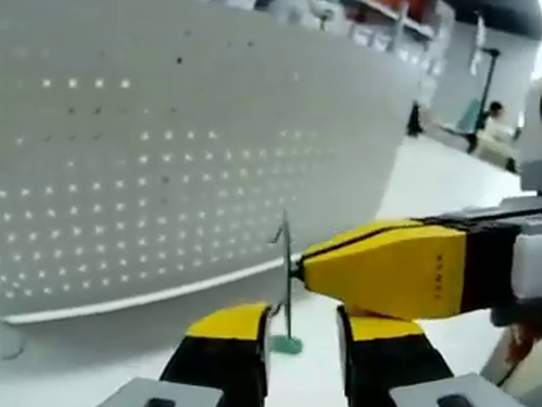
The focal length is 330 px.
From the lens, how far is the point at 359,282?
0.090m

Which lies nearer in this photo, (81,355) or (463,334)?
(81,355)

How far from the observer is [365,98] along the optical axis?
0.477m

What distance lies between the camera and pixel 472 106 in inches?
72.92

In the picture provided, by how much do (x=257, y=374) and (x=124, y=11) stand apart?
28.3 cm

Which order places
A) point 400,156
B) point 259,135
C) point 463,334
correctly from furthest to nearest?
point 400,156 > point 463,334 > point 259,135

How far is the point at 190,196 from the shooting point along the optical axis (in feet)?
1.217

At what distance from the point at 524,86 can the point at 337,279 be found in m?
5.415

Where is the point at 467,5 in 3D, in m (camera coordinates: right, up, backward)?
(2.934, 2.876, -3.529)

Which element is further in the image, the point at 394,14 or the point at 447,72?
the point at 447,72

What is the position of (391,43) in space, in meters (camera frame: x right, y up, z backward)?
(1.343, 1.771, -3.151)

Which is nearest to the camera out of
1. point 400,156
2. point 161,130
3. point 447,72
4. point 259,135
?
point 161,130

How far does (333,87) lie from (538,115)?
335 millimetres

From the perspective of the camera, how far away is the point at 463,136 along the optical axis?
1906 mm

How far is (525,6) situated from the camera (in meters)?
2.799

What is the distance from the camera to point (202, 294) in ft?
1.463

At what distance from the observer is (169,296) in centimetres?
42.3

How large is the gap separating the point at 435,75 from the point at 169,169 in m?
5.076

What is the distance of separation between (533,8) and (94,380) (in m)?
5.262

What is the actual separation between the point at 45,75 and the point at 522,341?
0.365 metres

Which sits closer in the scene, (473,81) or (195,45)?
(195,45)

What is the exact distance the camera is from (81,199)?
0.291m

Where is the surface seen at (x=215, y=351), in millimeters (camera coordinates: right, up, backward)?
(-17, -43, -87)
